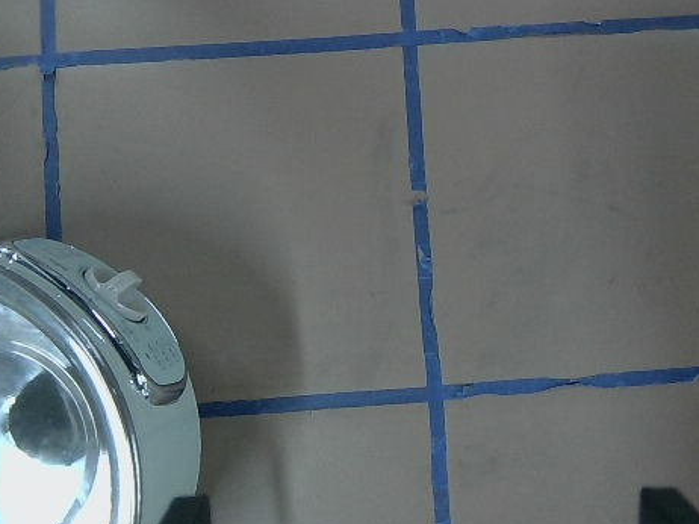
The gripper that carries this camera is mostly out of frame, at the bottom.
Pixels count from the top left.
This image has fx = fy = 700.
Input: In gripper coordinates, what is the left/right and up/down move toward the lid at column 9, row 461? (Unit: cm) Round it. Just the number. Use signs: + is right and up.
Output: [-22, -9]
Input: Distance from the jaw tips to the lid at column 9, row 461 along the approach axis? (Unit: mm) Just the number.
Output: 247
